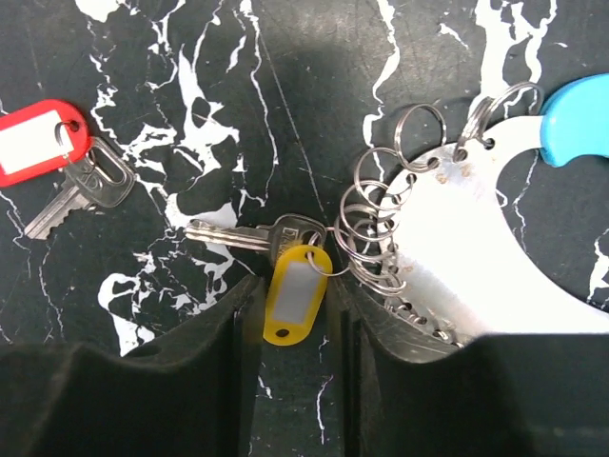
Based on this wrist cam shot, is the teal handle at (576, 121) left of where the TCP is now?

nope

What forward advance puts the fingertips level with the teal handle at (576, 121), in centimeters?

2.3 cm

